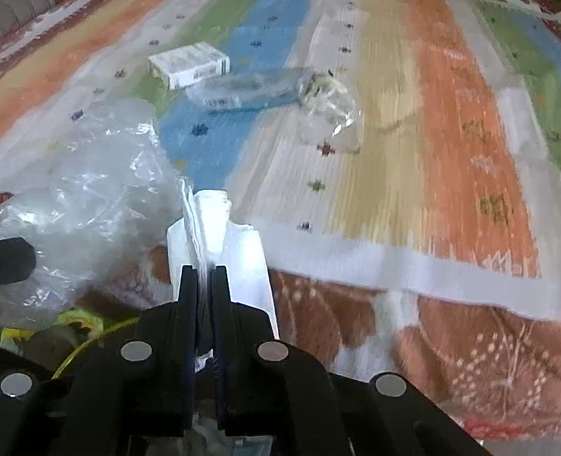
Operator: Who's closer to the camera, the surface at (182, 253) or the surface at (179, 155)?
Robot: the surface at (182, 253)
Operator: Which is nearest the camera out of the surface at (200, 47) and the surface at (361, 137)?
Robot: the surface at (361, 137)
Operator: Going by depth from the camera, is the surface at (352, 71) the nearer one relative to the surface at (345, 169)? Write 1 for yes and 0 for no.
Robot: 0
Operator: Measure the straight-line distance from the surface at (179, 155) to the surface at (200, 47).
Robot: 22.5 centimeters
